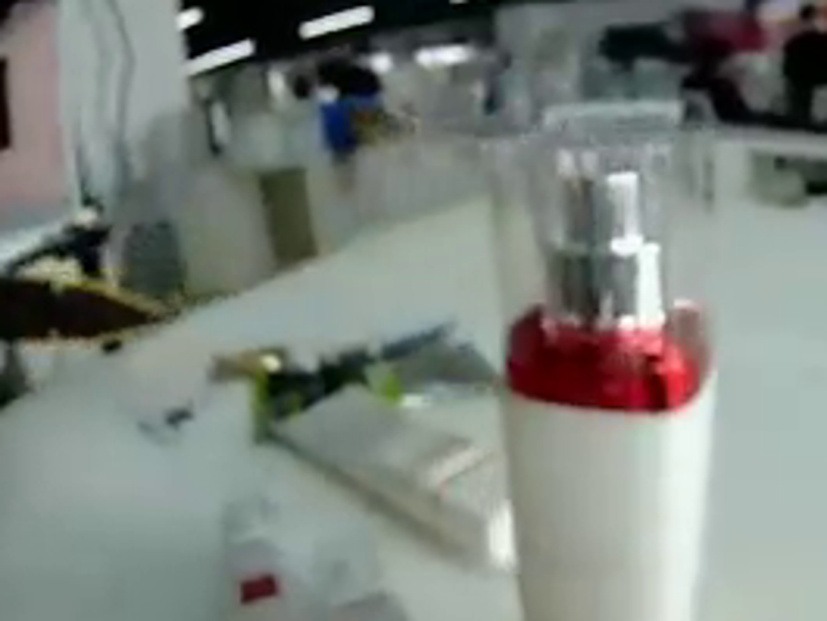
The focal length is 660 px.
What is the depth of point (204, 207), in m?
3.592
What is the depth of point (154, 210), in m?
3.720
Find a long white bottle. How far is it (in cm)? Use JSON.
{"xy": [606, 344], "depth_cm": 11.6}
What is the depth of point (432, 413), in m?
0.390
